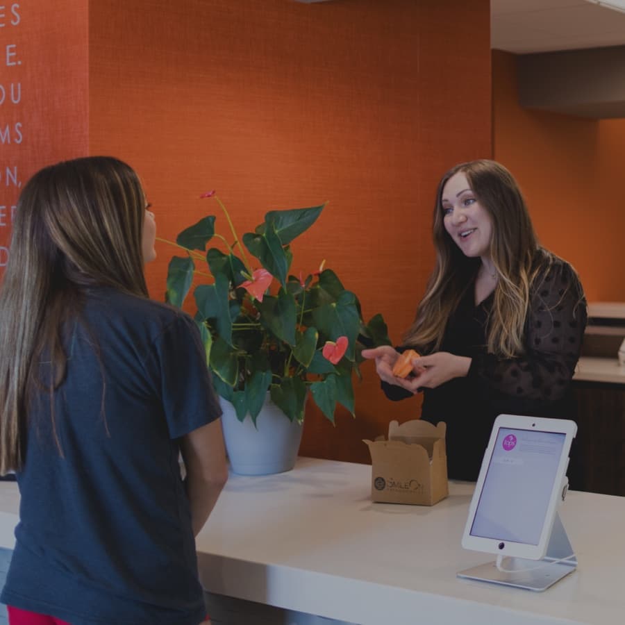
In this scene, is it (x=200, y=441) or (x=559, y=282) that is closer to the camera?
(x=200, y=441)

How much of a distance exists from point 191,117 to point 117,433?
1.41 meters

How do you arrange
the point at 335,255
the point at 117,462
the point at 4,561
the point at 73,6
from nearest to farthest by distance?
the point at 117,462
the point at 4,561
the point at 73,6
the point at 335,255

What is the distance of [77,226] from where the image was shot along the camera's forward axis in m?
1.47

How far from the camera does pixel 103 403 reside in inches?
56.9

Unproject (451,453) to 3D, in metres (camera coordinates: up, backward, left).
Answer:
(-0.34, -2.41, -0.34)

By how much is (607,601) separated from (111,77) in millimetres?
1700

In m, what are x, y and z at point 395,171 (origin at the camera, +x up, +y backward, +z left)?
(0.46, -3.29, -0.27)

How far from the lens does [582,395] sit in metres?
4.46

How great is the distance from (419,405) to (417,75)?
3.68 ft

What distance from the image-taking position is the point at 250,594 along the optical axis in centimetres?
174

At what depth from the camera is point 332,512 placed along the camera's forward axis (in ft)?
6.95

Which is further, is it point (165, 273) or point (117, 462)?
point (165, 273)

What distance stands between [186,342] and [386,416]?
195cm

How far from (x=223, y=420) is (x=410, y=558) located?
95 cm

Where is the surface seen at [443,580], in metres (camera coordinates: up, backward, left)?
(-0.43, -1.61, -0.21)

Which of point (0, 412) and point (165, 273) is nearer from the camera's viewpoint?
point (0, 412)

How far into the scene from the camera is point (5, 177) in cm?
270

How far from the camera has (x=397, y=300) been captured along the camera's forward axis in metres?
3.34

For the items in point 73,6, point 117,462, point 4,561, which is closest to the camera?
point 117,462

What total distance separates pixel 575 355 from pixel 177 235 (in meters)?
1.07

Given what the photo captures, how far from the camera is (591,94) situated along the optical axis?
6.36 meters

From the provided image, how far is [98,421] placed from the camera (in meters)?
1.45
